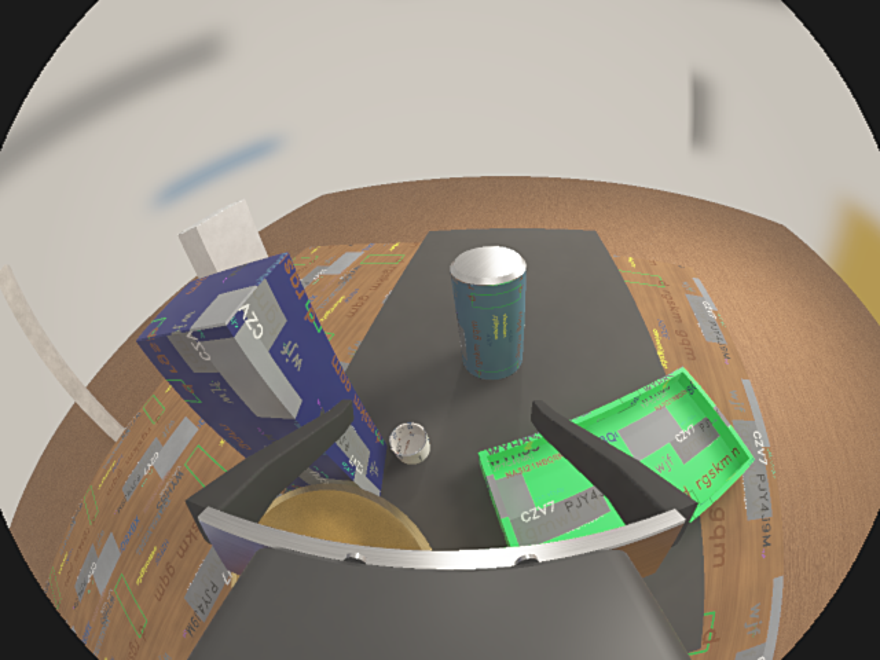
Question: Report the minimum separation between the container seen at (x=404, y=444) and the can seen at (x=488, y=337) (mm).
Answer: 83

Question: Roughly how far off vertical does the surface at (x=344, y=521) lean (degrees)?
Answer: 30

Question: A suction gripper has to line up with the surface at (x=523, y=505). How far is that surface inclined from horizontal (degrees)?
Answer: 0

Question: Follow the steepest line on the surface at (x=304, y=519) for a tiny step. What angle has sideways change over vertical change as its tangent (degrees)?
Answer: 22

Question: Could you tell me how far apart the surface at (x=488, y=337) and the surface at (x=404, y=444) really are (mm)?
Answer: 123

